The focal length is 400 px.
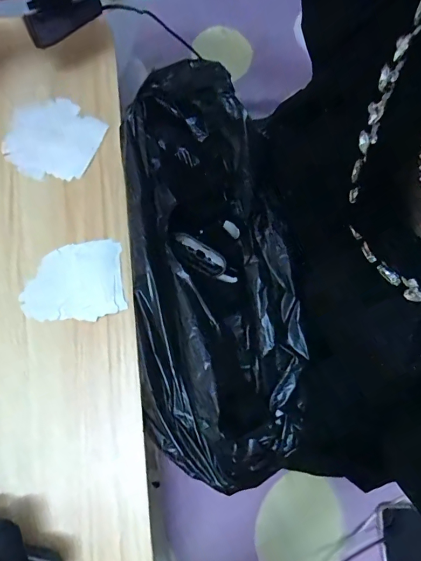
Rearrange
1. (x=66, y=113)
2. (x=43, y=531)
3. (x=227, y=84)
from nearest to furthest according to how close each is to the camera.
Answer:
(x=43, y=531)
(x=227, y=84)
(x=66, y=113)

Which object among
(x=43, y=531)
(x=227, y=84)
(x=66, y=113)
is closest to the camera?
(x=43, y=531)

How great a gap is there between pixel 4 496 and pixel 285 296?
0.305 meters

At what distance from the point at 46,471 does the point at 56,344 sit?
10.9cm

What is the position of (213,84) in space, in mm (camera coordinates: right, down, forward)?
(3, -193, 392)

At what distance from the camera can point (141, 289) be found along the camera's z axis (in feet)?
1.241

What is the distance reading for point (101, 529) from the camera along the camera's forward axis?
0.339 metres

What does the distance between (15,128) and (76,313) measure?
0.657 feet

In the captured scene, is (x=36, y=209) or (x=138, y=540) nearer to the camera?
(x=138, y=540)

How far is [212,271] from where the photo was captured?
0.453 metres

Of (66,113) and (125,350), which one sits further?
(66,113)

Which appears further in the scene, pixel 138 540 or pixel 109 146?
pixel 109 146

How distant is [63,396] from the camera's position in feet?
1.201

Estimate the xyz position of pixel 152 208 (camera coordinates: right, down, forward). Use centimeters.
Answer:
(-5.8, -7.2, 39.8)

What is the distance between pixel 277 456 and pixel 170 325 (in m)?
0.162

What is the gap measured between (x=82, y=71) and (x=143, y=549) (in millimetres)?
481

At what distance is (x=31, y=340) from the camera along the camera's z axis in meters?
0.372

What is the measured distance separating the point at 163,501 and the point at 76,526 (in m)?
0.187

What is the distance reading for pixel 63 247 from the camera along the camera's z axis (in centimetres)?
38.8

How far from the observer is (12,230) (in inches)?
15.82

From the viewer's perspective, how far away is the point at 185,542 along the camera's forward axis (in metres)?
0.488

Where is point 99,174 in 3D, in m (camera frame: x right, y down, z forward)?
(-0.116, -0.111, 0.415)

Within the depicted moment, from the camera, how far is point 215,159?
507mm
